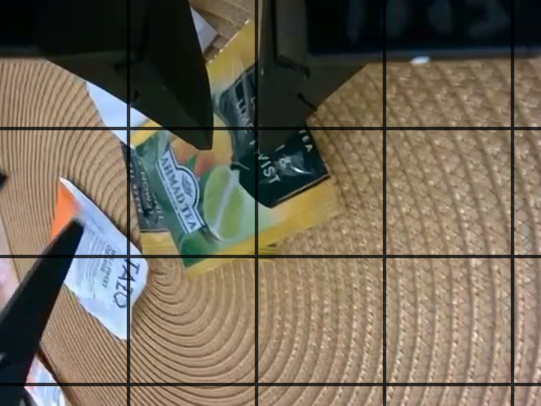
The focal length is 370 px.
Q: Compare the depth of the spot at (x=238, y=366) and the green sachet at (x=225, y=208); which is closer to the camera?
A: the green sachet at (x=225, y=208)
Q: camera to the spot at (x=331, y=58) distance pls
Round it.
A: 4 cm
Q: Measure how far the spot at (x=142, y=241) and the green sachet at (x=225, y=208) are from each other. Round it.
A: 6 cm
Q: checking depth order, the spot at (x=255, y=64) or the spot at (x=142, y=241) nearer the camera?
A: the spot at (x=255, y=64)
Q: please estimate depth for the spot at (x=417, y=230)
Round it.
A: 11 cm
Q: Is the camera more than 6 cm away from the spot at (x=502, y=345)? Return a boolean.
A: true
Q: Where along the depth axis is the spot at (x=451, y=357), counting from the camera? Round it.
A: 11 cm
